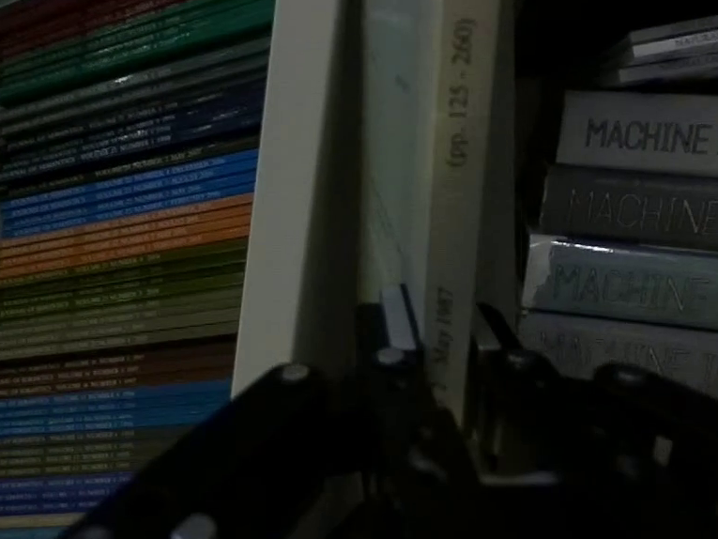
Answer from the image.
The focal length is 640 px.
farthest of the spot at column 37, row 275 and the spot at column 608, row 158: The spot at column 37, row 275
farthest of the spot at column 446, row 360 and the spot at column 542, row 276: The spot at column 542, row 276
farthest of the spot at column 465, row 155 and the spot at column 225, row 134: The spot at column 225, row 134
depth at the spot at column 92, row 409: 16.4 inches
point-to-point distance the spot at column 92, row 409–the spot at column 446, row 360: 13.6 inches
